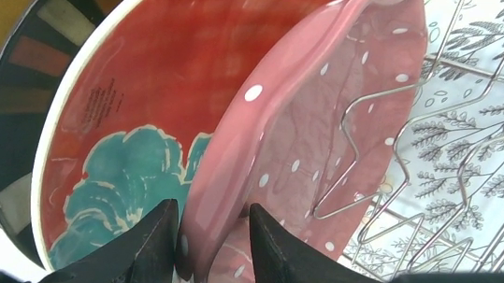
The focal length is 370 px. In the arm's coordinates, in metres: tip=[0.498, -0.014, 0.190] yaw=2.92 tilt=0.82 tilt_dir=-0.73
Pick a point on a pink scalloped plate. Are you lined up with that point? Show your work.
Pink scalloped plate: at (280, 153)
Spot straight below the gripper: (378, 101)
Offset right in the image ≈ 0.005 m, after correcting for the viewing angle (in raw pixels, the point is left of the landing spot)
Offset up in the image ≈ 0.011 m, after correcting for the viewing angle (in raw pixels, the point is below the landing spot)
Image right, in the arm's axes = (cos(yaw), sin(yaw)) = (cos(2.92), sin(2.92)) = (-0.976, 0.220)
Image up, in the arm's axes = (-sin(yaw), cos(yaw)) = (-0.220, -0.976)
Move = offset right × image right + offset up × image up = 0.005 × (-0.976, 0.220) + 0.011 × (-0.220, -0.976) = (-0.007, -0.010) m
Goal = tip + move = (0.498, -0.014) + (-0.007, -0.010) = (0.491, -0.024) m
Distance to move = √((-0.007)² + (-0.010)²) = 0.012 m
Lined up (within 0.02 m)? 0.012 < 0.02, so yes
